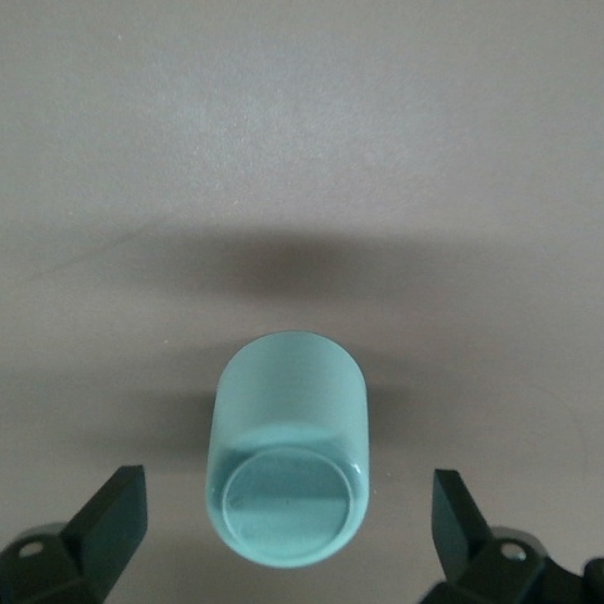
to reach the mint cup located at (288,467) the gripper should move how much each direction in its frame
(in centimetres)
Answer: 0.2 cm left; 0.7 cm up; 0.5 cm back
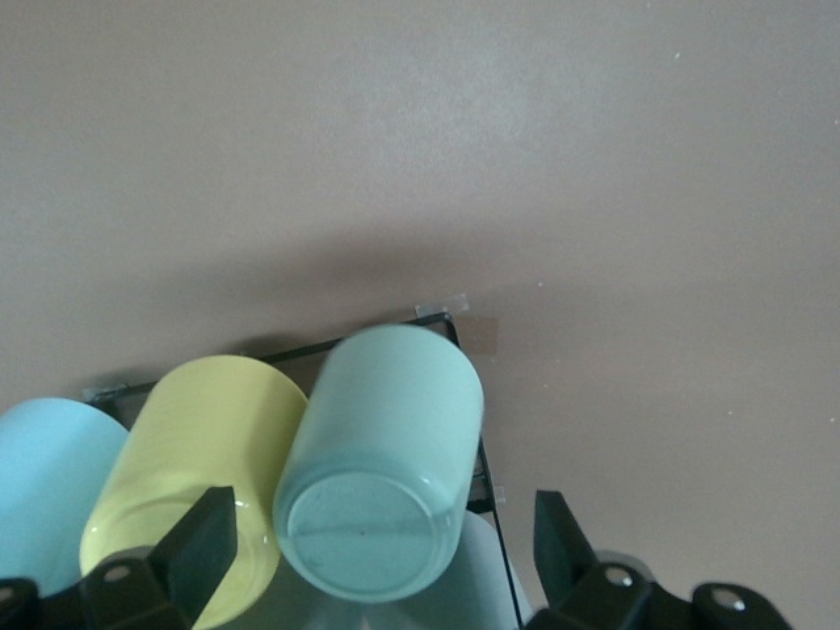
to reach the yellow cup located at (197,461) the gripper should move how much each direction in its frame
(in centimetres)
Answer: 6.4 cm left; 1.1 cm up; 0.6 cm forward
